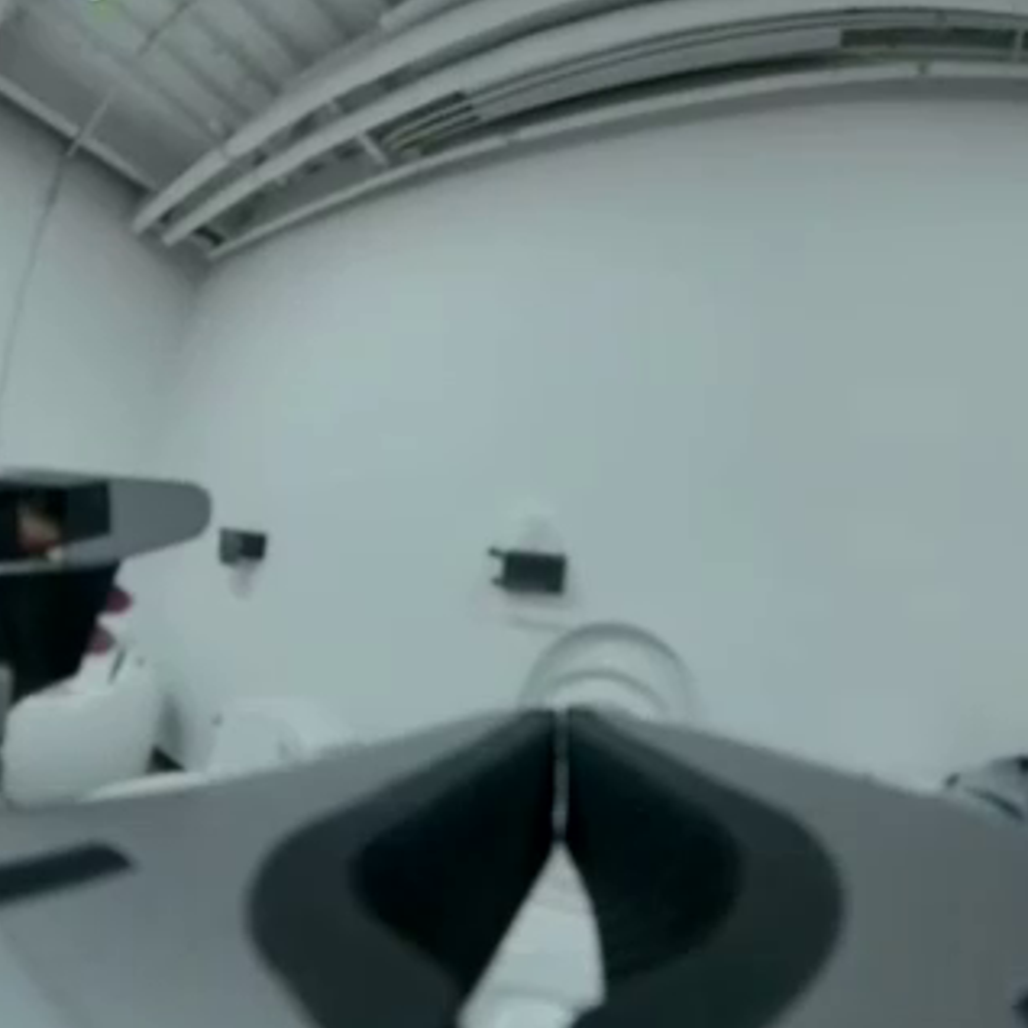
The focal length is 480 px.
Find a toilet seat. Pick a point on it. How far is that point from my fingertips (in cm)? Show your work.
Where the fingertips would meet: at (528, 704), depth ~ 10.7 cm
Toilet seat: at (615, 638), depth ~ 90.1 cm
Ahead = object depth - fingertip depth = 90.1 - 10.7 = 79.4 cm
Right of the fingertips ~ 11.7 cm
Down from the fingertips ~ 25.9 cm
Straight-line distance = sqrt(ahead**2 + right**2 + down**2) = sqrt(79.4**2 + 11.7**2 + 25.9**2) = 84.3 cm
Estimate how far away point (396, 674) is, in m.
1.27
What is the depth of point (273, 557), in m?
1.57
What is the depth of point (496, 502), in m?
1.27
